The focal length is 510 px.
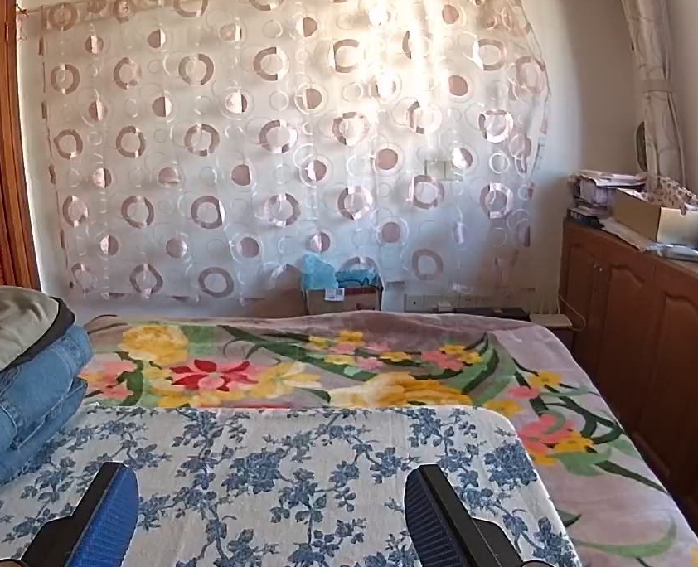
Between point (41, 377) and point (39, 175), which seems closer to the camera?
point (41, 377)

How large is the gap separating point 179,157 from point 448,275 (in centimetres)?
127.0

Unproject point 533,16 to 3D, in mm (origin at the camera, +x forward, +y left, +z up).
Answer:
(1987, -861, 1205)

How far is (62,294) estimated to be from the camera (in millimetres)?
2210

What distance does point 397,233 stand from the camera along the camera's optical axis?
2213 millimetres

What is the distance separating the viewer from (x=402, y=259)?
2.234 m

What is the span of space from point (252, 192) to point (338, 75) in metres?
0.627

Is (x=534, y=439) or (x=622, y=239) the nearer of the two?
(x=534, y=439)

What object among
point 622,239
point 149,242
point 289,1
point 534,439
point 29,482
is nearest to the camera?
point 29,482

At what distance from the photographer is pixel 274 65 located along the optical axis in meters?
2.017

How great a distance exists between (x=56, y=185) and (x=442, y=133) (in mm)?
1739

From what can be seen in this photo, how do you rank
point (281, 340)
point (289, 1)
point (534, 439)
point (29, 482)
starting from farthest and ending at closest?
point (289, 1)
point (281, 340)
point (534, 439)
point (29, 482)

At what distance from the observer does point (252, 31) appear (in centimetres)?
197.3

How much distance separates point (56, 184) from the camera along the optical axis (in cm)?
208.5

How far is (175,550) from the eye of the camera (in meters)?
0.328

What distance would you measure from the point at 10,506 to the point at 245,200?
1895 mm

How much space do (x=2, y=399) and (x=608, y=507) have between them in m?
0.863

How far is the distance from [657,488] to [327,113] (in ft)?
5.964

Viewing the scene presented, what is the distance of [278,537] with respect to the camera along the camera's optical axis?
350 millimetres

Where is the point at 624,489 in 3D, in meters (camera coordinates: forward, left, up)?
(0.762, -0.501, -0.339)

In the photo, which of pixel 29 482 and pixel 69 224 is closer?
pixel 29 482

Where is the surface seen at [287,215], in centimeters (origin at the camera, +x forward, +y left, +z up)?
(218.7, 25.9, 29.5)

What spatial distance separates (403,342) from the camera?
1425 millimetres
